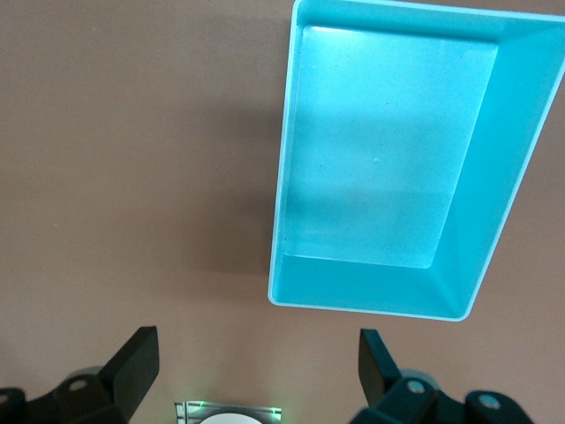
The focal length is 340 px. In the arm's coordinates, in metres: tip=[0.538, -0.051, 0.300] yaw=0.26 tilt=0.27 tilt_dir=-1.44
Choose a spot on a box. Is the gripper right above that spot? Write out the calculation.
Box: pixel (389, 167)
Spot straight below the gripper: (278, 200)
Error right in the picture ≈ 0.137 m
Error up in the picture ≈ 0.007 m
Picture right, in the arm's axes = (cos(yaw), sin(yaw)) = (cos(0.26), sin(0.26)) = (0.966, 0.257)
Picture up, in the arm's axes = (-sin(yaw), cos(yaw)) = (-0.257, 0.966)
Move = error right * picture right + error up * picture up = 0.137 * (0.966, 0.257) + 0.007 * (-0.257, 0.966) = (0.131, 0.042) m
Goal = tip + move = (0.538, -0.051) + (0.131, 0.042) = (0.669, -0.009) m
Length of the move = sqrt(0.131^2 + 0.042^2) = 0.138 m
Lined up (within 0.02 m)? 0.138 >= 0.02, so no
